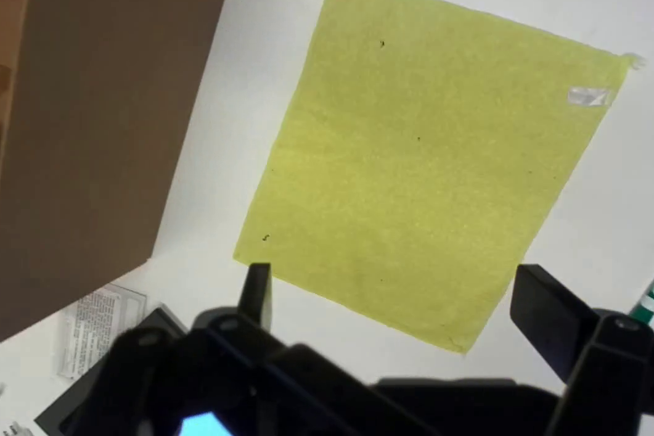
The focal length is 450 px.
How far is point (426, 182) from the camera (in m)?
0.514
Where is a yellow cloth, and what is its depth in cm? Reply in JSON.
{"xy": [416, 164], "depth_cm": 51.3}
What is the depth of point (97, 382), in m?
0.093
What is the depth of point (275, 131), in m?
0.545
